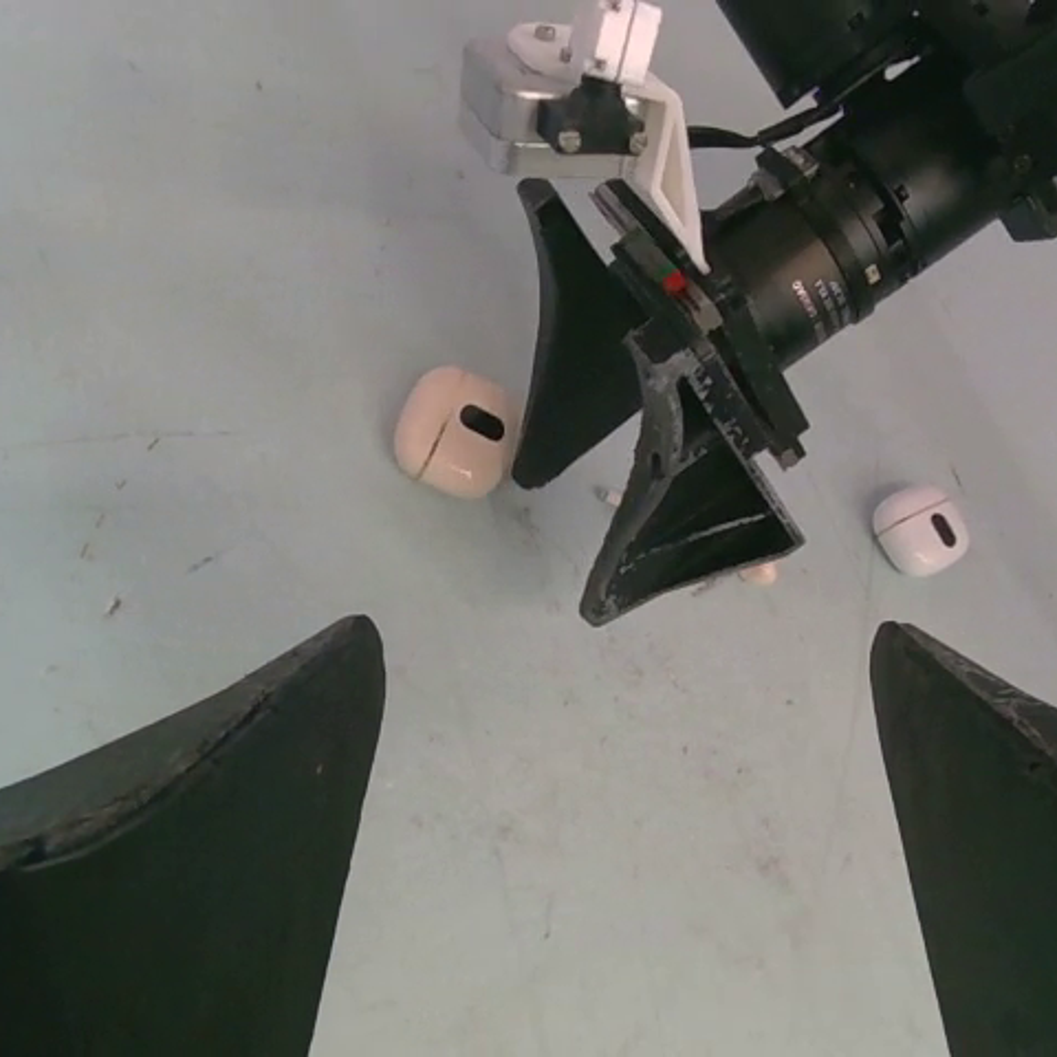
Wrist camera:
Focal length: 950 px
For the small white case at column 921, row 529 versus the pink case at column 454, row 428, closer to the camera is the pink case.
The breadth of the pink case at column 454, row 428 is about 0.046 meters.
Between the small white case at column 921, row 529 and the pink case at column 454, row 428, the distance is 0.242 meters.
